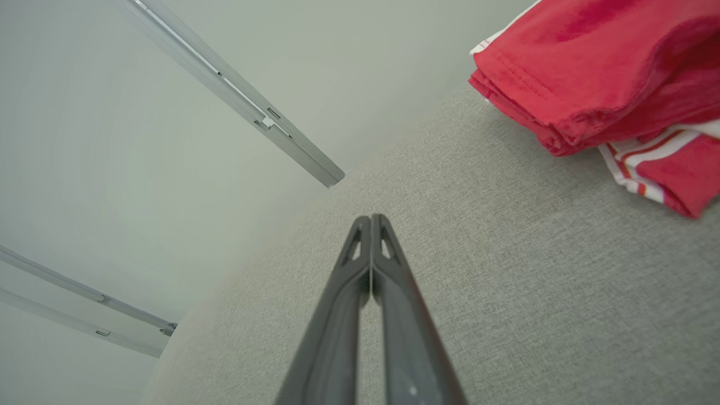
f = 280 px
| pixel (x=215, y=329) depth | 430 mm. |
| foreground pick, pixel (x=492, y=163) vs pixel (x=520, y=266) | Pixel (x=520, y=266). |
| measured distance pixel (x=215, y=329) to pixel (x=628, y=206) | 505 mm. |
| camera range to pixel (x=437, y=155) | 300 mm. |
